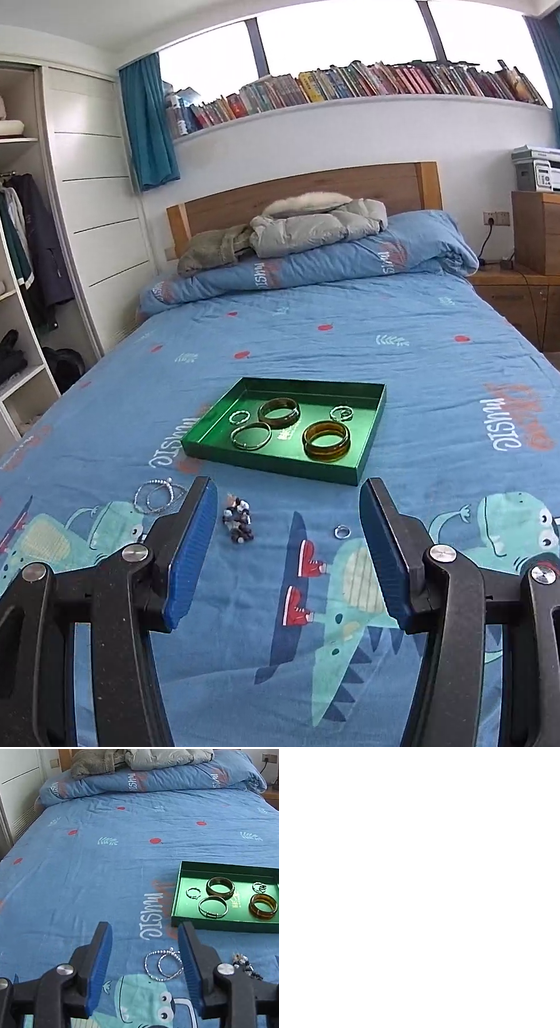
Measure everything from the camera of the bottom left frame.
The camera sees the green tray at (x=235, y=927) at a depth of 44 cm.
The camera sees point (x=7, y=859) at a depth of 85 cm.
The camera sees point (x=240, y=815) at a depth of 96 cm.
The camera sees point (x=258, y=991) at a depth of 7 cm.
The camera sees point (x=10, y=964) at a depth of 44 cm.
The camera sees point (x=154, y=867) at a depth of 67 cm.
